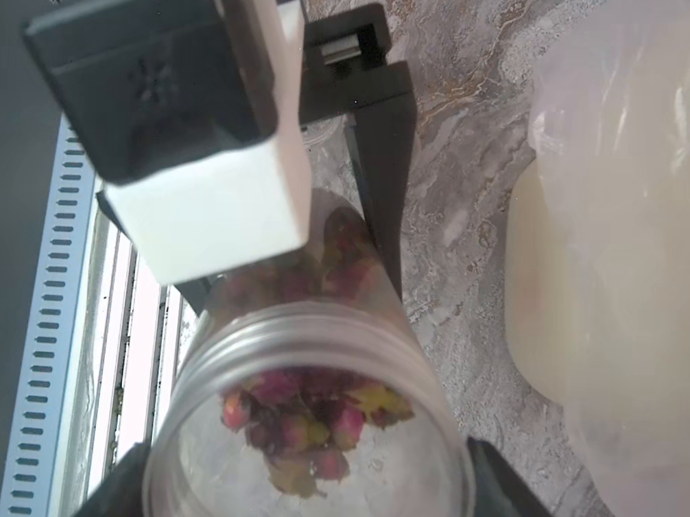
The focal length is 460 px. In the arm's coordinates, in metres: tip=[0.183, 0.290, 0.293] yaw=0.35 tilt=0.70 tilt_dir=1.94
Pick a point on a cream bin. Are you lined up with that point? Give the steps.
Cream bin: pixel (643, 302)
Spot straight below the gripper: (311, 365)
Error right in the picture: about 0.114 m
Error up in the picture: about 0.036 m
Picture right, in the arm's axes = (cos(yaw), sin(yaw)) = (cos(0.35), sin(0.35)) = (0.939, 0.343)
Picture up, in the arm's axes = (-sin(yaw), cos(yaw)) = (-0.343, 0.939)
Move = error right * picture right + error up * picture up = 0.114 * (0.939, 0.343) + 0.036 * (-0.343, 0.939) = (0.095, 0.073) m
New position = tip + move = (0.183, 0.290) + (0.095, 0.073) = (0.278, 0.363) m
Length of the move = sqrt(0.095^2 + 0.073^2) = 0.120 m
Lined up (within 0.02 m)? 0.120 >= 0.02, so no
